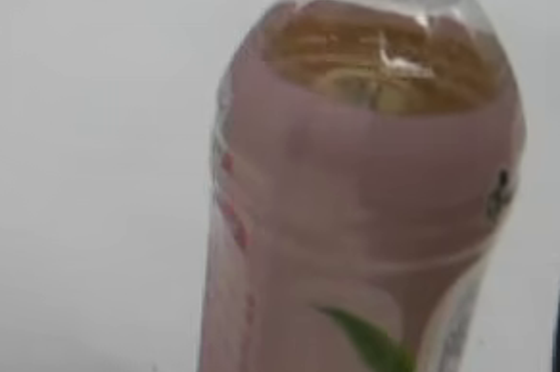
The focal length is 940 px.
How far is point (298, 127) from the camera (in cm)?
17.5
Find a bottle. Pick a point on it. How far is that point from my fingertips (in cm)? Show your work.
Where the fingertips would meet: pixel (236, 328), depth ≈ 12.0 cm
Bottle: pixel (359, 255), depth ≈ 17.7 cm
Ahead = object depth - fingertip depth = 17.7 - 12.0 = 5.7 cm
Right of the fingertips ≈ 2.4 cm
Down from the fingertips ≈ 0.3 cm
Total distance = sqrt(ahead^2 + right^2 + down^2) = sqrt(5.7^2 + 2.4^2 + 0.3^2) = 6.2 cm
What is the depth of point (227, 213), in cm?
20.0
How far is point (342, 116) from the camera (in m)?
0.170
